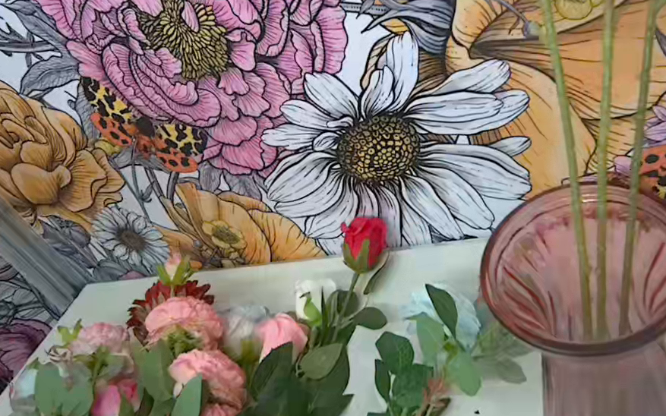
<question>Need depth of point (452, 39) from the camera.
[A] 454 mm
[B] 141 mm
[C] 253 mm</question>
<answer>A</answer>
<question>Say which is more distant from the camera: point (519, 159) or point (533, 272).
[A] point (519, 159)
[B] point (533, 272)</question>
<answer>A</answer>
<question>Depth-wise, point (157, 121) or point (523, 165): which comes first?
[A] point (157, 121)
[B] point (523, 165)</question>
<answer>B</answer>
<question>Which of these is closer to the viewer: point (523, 331) or point (329, 36)?
[A] point (523, 331)
[B] point (329, 36)</question>
<answer>A</answer>
<question>how far is point (533, 272) from point (329, 36) in real life
[A] 596 mm
[B] 317 mm</question>
<answer>B</answer>
<question>Please give distance of point (157, 121) from point (519, 159).
[A] 881 mm
[B] 1818 mm
[C] 427 mm</question>
<answer>C</answer>
<question>what is distance between point (452, 39) and point (523, 165)
[A] 83 mm
[B] 153 mm</question>
<answer>B</answer>
